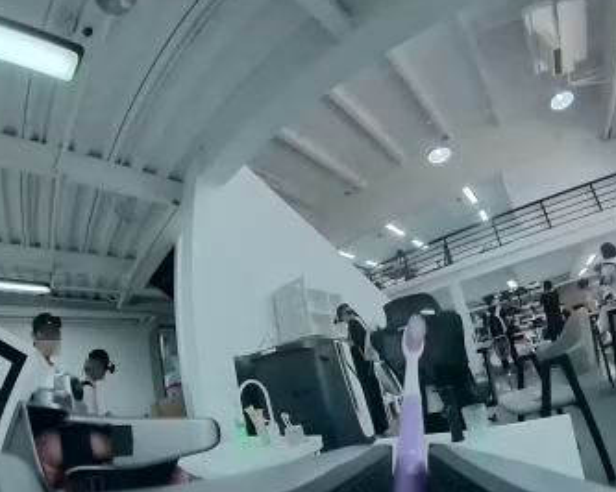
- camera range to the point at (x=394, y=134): 6.13 m
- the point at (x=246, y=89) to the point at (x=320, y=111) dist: 4.25 m
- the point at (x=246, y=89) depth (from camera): 1.84 m
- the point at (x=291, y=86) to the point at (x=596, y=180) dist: 6.04 m
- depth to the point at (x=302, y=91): 1.65 m
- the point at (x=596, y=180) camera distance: 3.69 m
